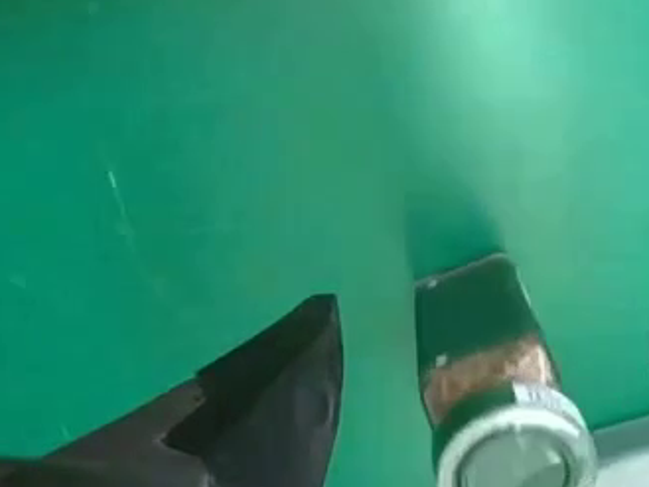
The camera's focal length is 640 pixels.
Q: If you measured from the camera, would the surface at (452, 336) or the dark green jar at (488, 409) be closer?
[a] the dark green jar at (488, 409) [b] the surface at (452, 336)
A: [a]
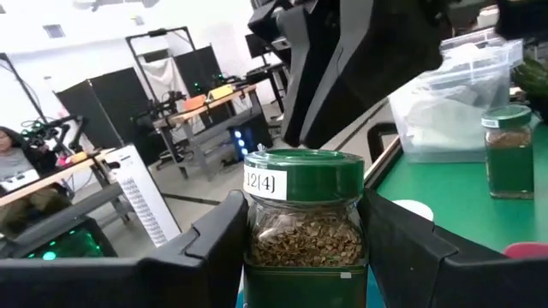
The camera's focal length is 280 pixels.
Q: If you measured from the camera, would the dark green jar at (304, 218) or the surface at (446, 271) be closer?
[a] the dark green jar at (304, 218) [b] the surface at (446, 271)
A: [b]
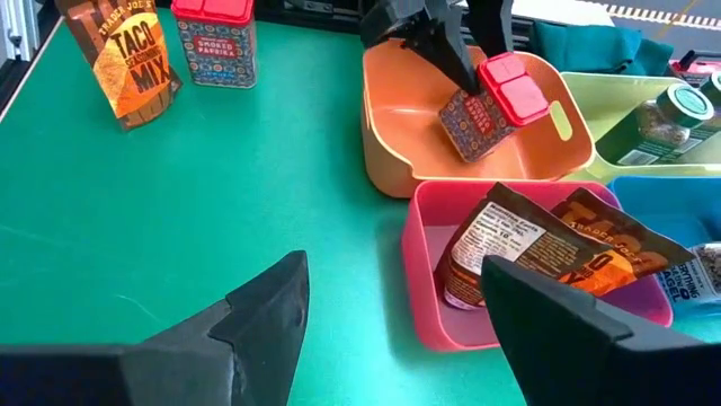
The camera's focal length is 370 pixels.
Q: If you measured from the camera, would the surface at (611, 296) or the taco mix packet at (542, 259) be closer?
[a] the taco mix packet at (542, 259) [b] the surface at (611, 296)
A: [a]
